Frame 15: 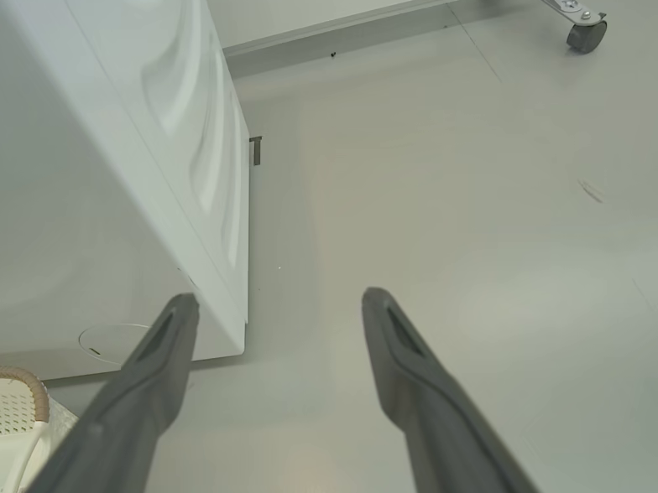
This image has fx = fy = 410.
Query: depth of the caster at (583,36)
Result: 747 mm.
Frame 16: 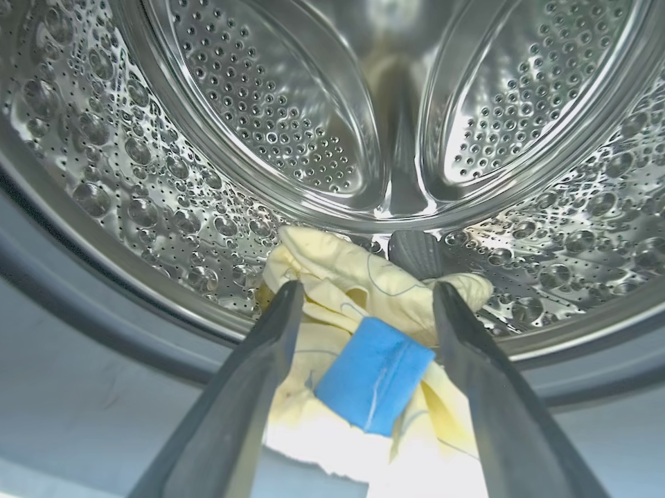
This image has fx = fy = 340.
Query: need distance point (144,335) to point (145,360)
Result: 13 mm.
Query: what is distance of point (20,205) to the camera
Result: 151 mm.
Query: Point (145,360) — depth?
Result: 177 mm.
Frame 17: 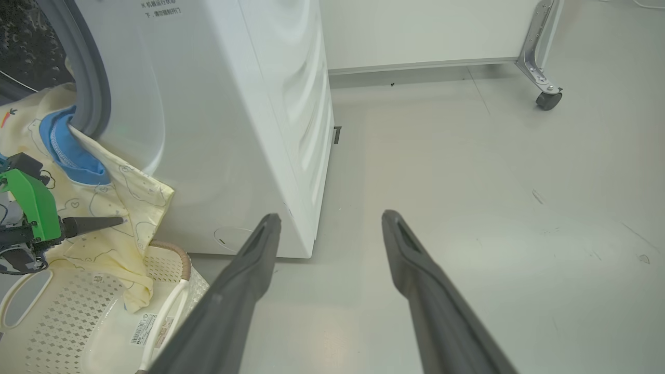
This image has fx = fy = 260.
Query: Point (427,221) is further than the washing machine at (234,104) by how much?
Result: 297 mm.
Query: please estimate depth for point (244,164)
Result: 295 mm.
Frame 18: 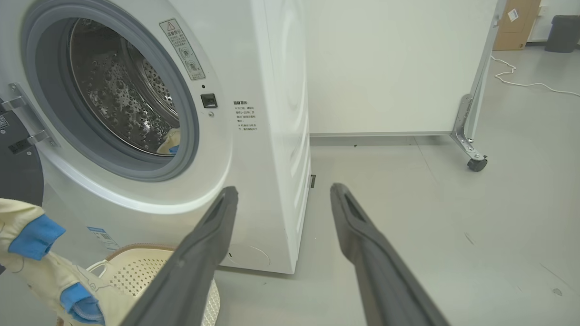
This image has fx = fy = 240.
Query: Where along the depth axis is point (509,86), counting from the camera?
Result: 1416 mm.
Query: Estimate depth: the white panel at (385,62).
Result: 846 mm.
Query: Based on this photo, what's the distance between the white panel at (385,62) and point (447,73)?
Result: 237 mm.
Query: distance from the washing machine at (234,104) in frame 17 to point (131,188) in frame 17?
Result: 238 mm.
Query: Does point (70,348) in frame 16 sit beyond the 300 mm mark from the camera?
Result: Nope.
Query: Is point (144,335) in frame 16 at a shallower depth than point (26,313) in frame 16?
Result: Nope.
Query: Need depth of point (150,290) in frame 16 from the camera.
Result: 200 mm.
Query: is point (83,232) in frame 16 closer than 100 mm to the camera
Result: Nope.
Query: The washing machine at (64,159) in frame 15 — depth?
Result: 233 mm.
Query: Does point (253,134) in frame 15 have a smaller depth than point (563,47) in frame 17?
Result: Yep.
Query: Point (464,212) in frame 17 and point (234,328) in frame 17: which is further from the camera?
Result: Point (464,212) in frame 17.
